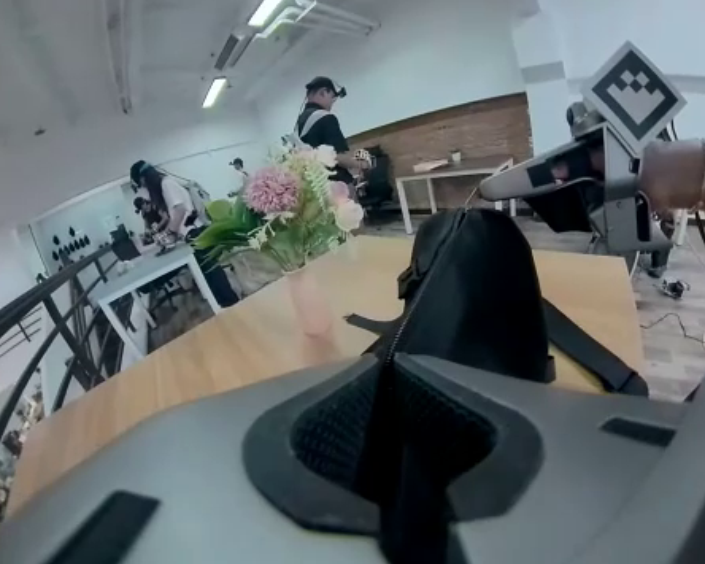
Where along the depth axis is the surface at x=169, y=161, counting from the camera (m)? 3.959
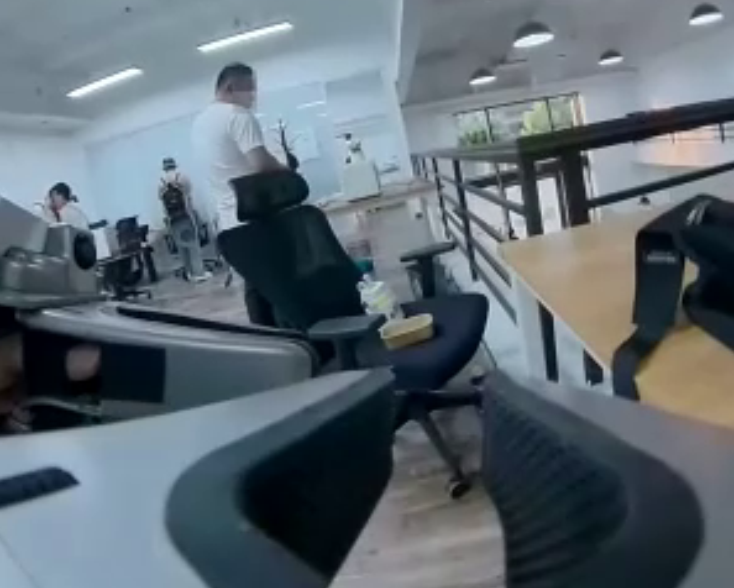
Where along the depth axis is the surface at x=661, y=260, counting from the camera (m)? 0.406
